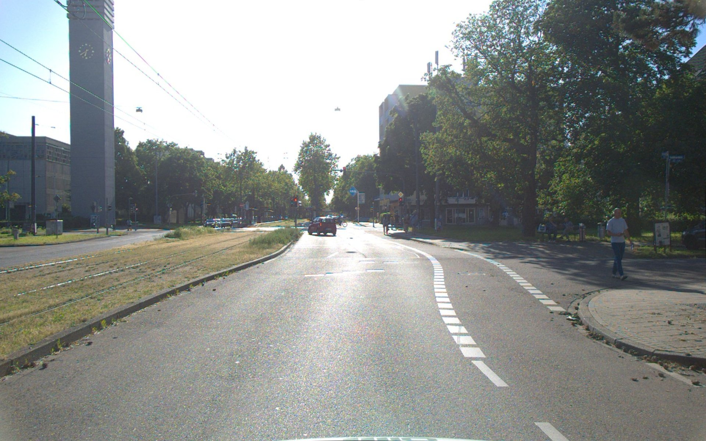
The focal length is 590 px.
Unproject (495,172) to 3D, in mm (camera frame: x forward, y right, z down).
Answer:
(32638, 7538, -2320)

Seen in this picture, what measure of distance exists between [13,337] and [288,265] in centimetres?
1183

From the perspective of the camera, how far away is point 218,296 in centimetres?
1159

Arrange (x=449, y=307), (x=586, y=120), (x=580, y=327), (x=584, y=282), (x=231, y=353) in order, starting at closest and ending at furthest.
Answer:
1. (x=231, y=353)
2. (x=580, y=327)
3. (x=449, y=307)
4. (x=584, y=282)
5. (x=586, y=120)

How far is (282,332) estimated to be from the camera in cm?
806

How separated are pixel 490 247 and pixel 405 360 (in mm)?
22606

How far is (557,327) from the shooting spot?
8.67m

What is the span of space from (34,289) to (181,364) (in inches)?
305

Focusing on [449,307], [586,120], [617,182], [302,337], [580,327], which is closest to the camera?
[302,337]

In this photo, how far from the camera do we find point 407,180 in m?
62.4

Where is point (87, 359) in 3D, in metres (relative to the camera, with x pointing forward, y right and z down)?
(6.43, -2.94, 1.47)

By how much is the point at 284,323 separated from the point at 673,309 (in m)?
6.08

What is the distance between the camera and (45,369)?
6.04 m

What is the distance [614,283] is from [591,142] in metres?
25.2

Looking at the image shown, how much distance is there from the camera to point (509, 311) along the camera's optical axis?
10071 millimetres

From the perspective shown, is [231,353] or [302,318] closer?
[231,353]

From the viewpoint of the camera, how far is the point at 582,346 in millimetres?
7416

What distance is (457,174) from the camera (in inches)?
1511

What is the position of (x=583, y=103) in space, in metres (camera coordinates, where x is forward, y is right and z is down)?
(30.96, 11.70, -5.63)

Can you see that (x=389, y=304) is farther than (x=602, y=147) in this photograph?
No

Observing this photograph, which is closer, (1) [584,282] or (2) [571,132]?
(1) [584,282]

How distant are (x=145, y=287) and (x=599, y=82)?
90.9ft

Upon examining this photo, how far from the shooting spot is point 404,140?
6110cm
